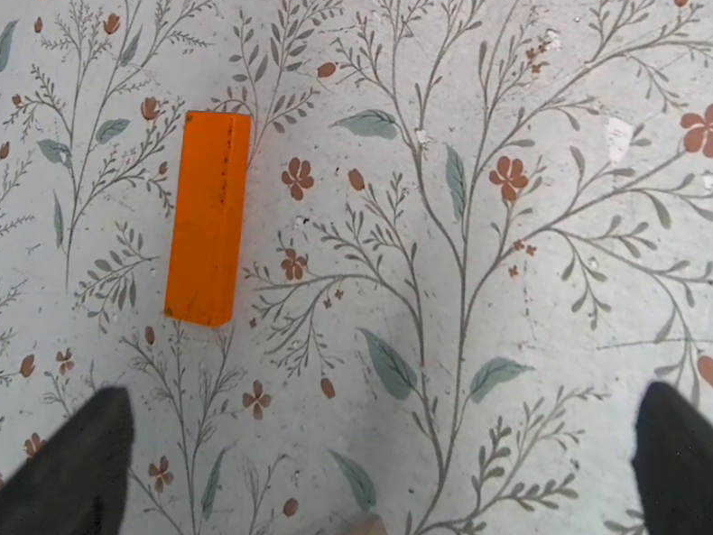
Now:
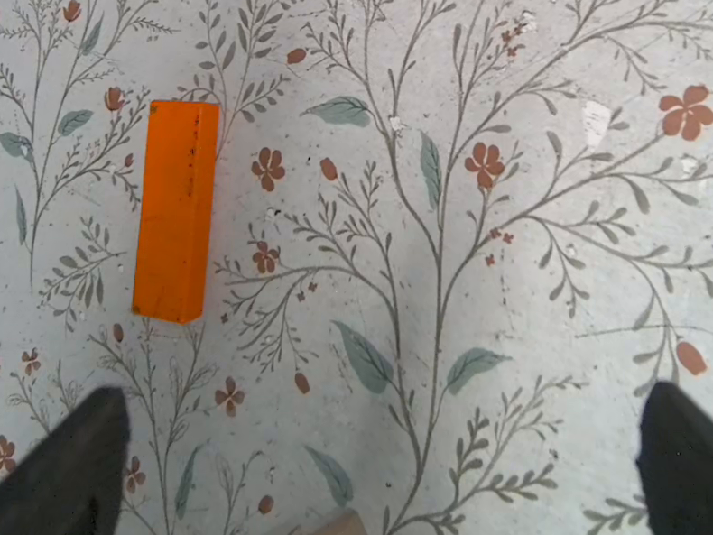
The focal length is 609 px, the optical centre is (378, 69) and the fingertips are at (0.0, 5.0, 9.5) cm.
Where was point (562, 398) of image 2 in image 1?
[583, 408]
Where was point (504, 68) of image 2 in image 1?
[528, 84]
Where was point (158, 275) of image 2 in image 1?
[189, 280]
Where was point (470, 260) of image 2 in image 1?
[494, 271]
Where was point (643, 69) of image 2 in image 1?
[664, 87]
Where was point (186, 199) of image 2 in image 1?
[218, 206]
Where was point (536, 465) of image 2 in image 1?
[557, 475]
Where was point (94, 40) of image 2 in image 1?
[132, 52]
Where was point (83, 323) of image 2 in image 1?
[116, 325]
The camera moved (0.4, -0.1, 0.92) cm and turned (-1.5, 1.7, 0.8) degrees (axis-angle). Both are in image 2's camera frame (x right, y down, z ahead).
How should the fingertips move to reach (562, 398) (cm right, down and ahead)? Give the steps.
In image 1: (583, 408)
Lens distortion: small
Corrected for the turn = (583, 408) rotated by (1.5, -1.7, -0.8) degrees = (565, 382)
Shift in y = 382 - 398 = -16 px
Pixels from centre = 382 - 69 = 313 px
Depth = (focal length * move down - pixels from centre * move ahead) / shift = (609 * (-0.1) - 313 * 0.92) / (-16) = (-60.9 - 287.96) / (-16) = -348.86 / (-16) = 21.8 cm
Right of the camera ≈ 6.6 cm
Down from the camera ≈ 11.0 cm
From the fingertips = (right, down, depth) - fingertips = (6.6, 11.0, 21.8) - (0.0, 5.0, 9.5) = (6.6, 6.0, 12.3) cm
Would the fingertips close on that exact spot? no
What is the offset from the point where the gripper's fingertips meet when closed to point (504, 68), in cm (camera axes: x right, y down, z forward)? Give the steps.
In image 1: (528, 84)
Lens distortion: small
Corrected for the turn = (528, 84) rotated by (1.5, -1.7, -0.8) degrees = (509, 66)
Shift in x = 509 - 504 = 5 px, too small to triangulate
Estimated depth ≈ 23.6 cm
Right of the camera = (x - centre x) * depth / focal length = (504 - 378) * 23.6 / 609 = 4.9 cm
Down from the camera = (y - centre y) * depth / focal length = (68 - 69) * 23.6 / 609 = 0.0 cm
From the fingertips = (right, down, depth) - fingertips = (4.9, 0.0, 23.6) - (0.0, 5.0, 9.5) = (4.9, -5.0, 14.1) cm
Would the fingertips close on that exact spot? no
